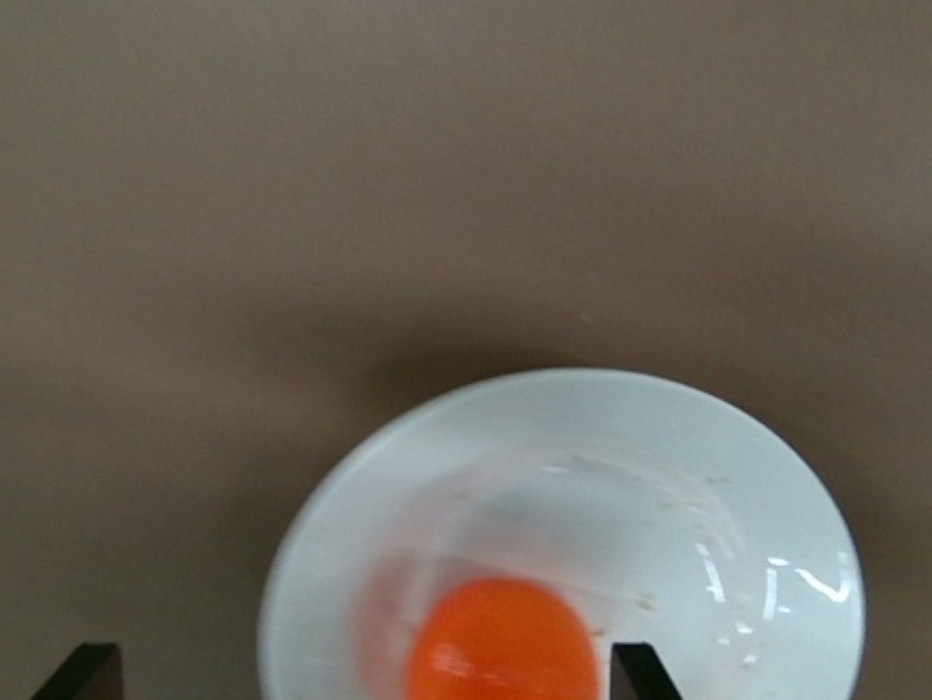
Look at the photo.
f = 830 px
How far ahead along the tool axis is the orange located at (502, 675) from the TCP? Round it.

Roughly 12 cm.

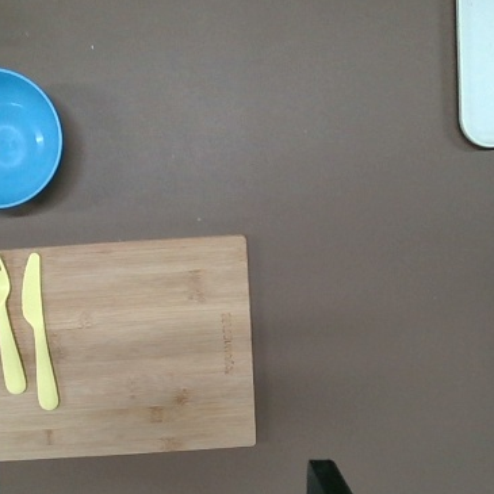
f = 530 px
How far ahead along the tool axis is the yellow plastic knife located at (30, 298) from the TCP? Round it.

Roughly 40 cm.

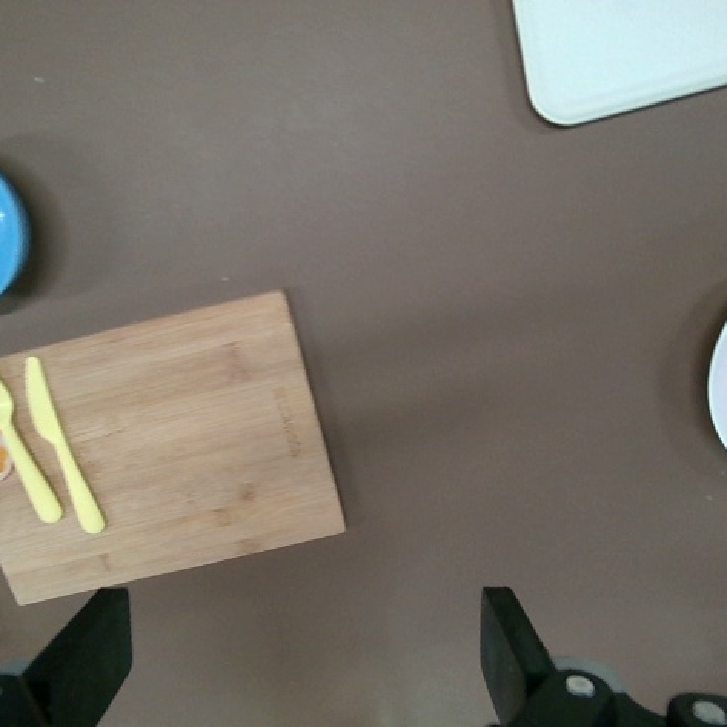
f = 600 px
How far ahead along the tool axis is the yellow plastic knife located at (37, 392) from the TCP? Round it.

Roughly 36 cm.

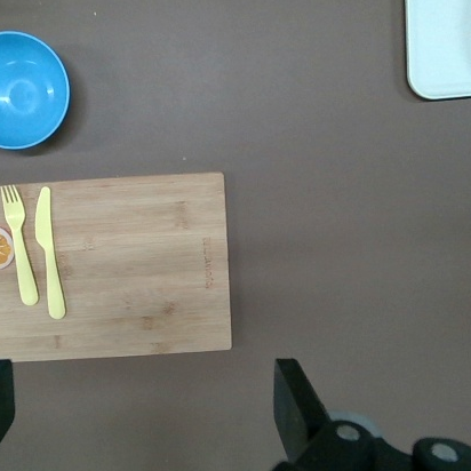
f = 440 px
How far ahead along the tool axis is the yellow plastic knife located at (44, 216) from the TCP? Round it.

Roughly 40 cm.

